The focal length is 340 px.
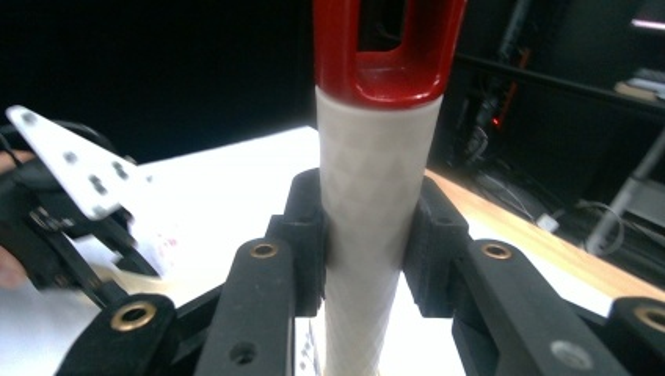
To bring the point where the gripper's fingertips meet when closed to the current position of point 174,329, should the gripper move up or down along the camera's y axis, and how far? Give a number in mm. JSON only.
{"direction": "down", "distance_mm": 19}

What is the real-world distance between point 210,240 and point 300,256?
12.62 inches

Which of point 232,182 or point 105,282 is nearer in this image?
point 105,282

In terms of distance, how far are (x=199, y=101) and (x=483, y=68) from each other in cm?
90.2

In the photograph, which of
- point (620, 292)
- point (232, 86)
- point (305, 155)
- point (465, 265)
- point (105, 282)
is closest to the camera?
point (465, 265)

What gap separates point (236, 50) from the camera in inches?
42.91

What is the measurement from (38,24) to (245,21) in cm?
54.9

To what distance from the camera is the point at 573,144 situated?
59.67 inches

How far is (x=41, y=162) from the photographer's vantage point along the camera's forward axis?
22.0cm

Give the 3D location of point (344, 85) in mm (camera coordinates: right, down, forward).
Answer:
(2, -19, 62)

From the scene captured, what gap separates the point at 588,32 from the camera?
1.491 metres

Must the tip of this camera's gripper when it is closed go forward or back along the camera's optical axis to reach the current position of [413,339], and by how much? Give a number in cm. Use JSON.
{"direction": "forward", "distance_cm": 18.0}

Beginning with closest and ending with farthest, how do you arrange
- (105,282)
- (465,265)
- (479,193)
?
1. (465,265)
2. (105,282)
3. (479,193)

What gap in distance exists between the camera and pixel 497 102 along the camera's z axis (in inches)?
71.88

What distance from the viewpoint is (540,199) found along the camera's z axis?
171.5 centimetres

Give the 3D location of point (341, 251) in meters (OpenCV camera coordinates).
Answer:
(0.002, 0.016, 0.087)

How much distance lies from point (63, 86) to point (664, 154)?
183.3cm

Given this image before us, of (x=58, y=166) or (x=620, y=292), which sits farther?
(x=620, y=292)

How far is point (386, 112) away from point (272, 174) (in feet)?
1.458

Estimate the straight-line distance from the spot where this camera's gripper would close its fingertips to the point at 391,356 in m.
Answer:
0.214

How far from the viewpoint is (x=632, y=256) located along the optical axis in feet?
4.892

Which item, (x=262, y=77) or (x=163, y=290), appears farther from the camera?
(x=262, y=77)

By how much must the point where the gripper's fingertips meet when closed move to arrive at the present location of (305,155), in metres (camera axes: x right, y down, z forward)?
(-0.053, -0.058, 0.445)

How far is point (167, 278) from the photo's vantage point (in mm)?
322

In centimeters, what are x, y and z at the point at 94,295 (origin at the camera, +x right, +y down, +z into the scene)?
(-17.8, 8.1, 25.4)

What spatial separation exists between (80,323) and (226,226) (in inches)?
6.25

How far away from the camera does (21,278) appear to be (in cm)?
22.7
